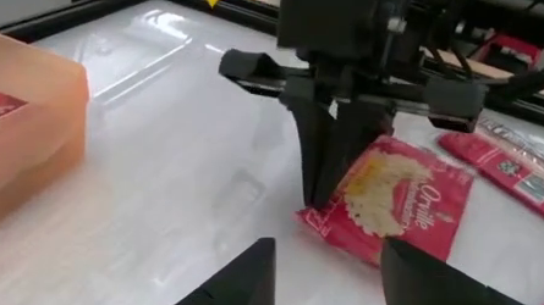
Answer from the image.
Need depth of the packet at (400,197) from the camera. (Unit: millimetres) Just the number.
315
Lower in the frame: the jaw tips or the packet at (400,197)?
the jaw tips
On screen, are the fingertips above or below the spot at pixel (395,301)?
above
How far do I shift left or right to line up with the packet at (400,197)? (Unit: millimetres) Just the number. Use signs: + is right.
74
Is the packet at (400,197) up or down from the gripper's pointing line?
down
